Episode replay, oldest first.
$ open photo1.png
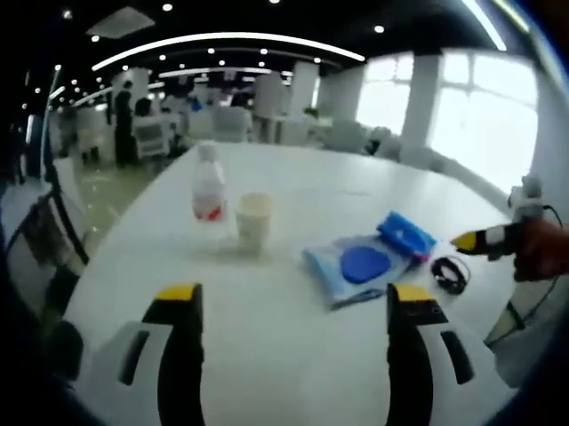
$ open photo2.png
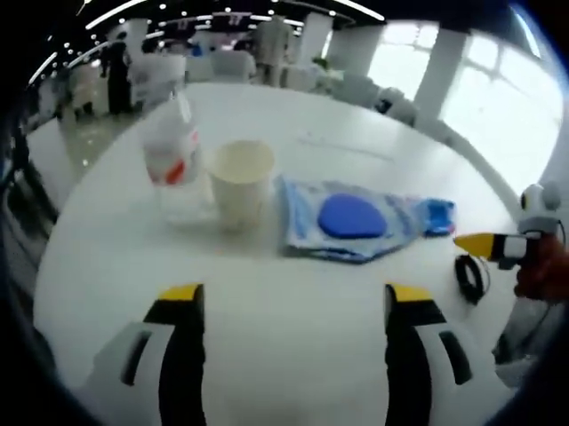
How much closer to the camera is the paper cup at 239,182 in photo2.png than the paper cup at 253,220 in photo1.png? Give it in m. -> 0.112m
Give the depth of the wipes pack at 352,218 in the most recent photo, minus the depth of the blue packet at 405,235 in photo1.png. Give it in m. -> -0.095m
